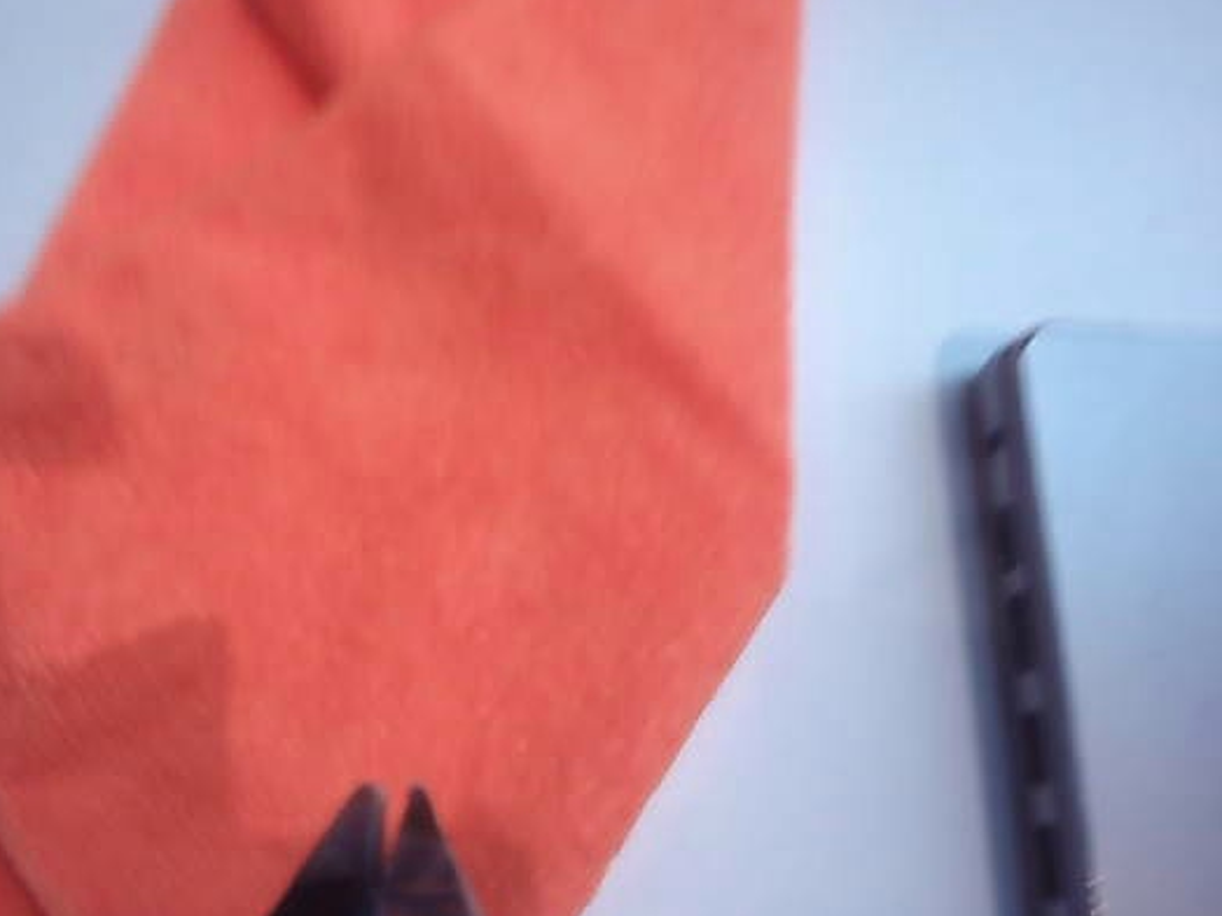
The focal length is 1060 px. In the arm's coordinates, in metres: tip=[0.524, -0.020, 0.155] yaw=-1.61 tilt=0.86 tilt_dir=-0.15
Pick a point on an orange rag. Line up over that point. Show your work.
Orange rag: at (363, 466)
Going straight down, the gripper lands at: (363, 808)
Offset right in the image ≈ -0.004 m
Offset up in the image ≈ 0.060 m
Image right, in the arm's axes = (cos(yaw), sin(yaw)) = (cos(-1.61), sin(-1.61)) = (-0.039, -0.999)
Image up, in the arm's axes = (-sin(yaw), cos(yaw)) = (0.999, -0.039)
Move = offset right × image right + offset up × image up = -0.004 × (-0.039, -0.999) + 0.060 × (0.999, -0.039) = (0.060, 0.002) m
New position = tip + move = (0.524, -0.020) + (0.060, 0.002) = (0.584, -0.018) m
Distance to move = √(0.060² + 0.002²) = 0.060 m
Lined up to begin with (within 0.02 m)? 0.060 ≥ 0.02, so no
